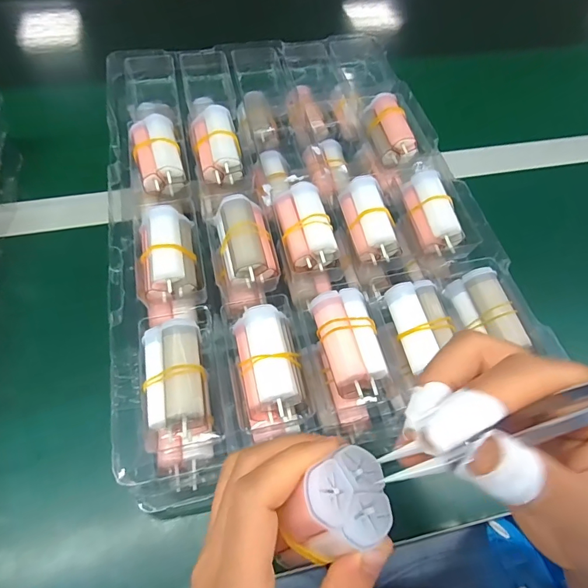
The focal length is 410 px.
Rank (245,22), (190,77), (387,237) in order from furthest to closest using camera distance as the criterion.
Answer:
(245,22)
(190,77)
(387,237)

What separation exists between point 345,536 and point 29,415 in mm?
263

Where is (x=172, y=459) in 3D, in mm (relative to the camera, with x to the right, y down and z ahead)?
(-74, 101, 249)

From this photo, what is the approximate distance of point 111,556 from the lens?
0.817 ft

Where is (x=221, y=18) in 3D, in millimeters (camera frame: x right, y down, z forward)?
(-242, -917, 1365)

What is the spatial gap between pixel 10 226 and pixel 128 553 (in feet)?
0.928

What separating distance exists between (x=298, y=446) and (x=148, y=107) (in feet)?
1.213

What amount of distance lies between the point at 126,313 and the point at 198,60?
0.967ft

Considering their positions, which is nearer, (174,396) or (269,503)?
(269,503)

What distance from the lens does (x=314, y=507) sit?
0.152m

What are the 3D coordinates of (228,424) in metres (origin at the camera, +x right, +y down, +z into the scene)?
(-0.043, 0.086, 0.270)

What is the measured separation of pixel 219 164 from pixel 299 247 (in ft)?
0.324

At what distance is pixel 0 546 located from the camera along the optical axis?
0.252 metres

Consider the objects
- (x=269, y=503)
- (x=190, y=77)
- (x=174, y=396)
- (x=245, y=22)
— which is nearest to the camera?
(x=269, y=503)

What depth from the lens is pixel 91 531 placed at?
256 millimetres

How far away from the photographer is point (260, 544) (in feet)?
0.489

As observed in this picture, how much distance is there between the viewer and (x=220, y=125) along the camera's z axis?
0.335 metres

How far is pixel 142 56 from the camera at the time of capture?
405 mm

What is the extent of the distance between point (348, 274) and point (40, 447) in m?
0.258

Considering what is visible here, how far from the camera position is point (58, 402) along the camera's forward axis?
314 mm

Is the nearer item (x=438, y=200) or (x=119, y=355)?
(x=119, y=355)

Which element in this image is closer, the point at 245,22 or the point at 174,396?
the point at 174,396

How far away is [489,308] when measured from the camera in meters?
0.274
